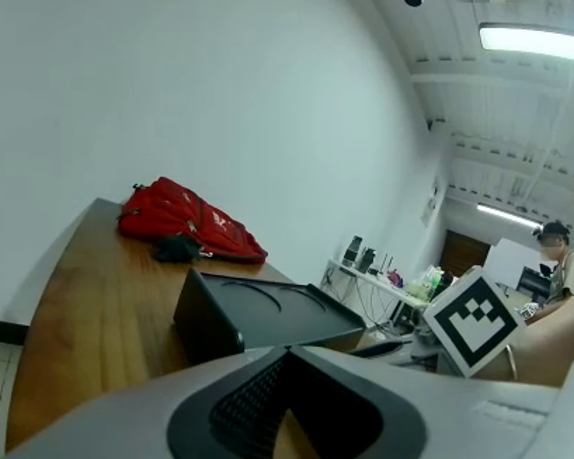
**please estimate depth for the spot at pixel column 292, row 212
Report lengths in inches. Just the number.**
49

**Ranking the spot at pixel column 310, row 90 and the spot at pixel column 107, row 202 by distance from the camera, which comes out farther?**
spot at pixel column 310, row 90

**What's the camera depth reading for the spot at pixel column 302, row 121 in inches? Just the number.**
43

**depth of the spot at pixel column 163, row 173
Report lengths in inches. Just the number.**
29

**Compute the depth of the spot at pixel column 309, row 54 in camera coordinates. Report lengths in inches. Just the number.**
38

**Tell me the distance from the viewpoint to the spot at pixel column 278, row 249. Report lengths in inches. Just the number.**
49

